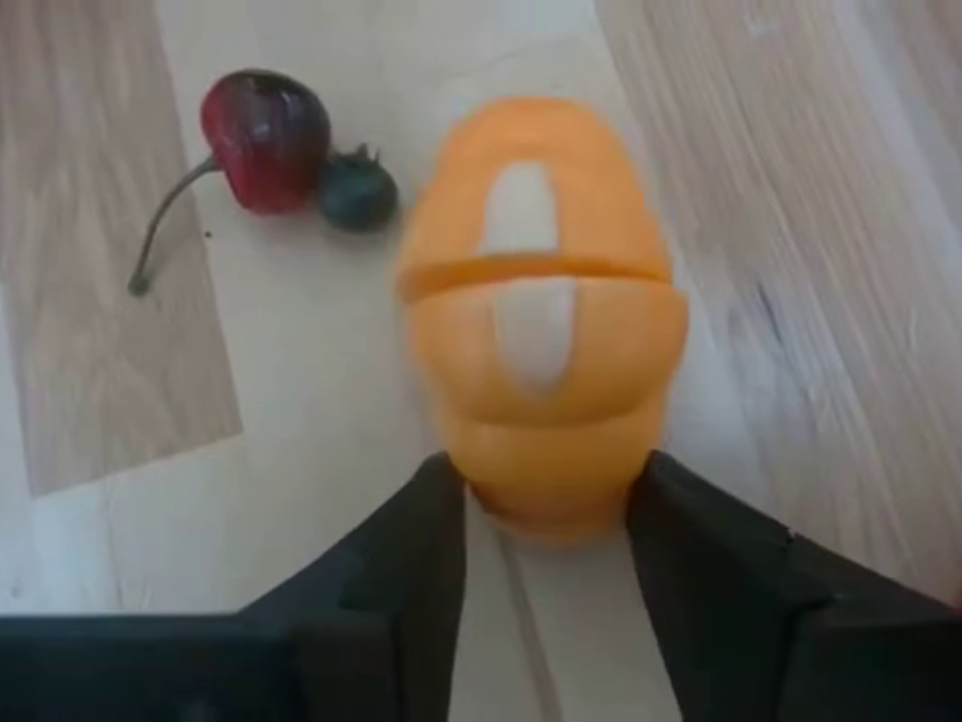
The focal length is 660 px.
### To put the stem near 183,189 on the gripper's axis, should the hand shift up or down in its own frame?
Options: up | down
up

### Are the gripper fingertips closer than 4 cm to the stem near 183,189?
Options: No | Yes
No

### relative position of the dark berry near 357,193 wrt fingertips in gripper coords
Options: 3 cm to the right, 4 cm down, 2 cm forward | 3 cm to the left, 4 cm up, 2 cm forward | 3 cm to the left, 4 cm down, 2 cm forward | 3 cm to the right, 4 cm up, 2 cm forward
3 cm to the left, 4 cm up, 2 cm forward

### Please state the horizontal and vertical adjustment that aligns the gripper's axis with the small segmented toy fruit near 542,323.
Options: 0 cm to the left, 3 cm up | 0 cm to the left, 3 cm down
0 cm to the left, 3 cm up

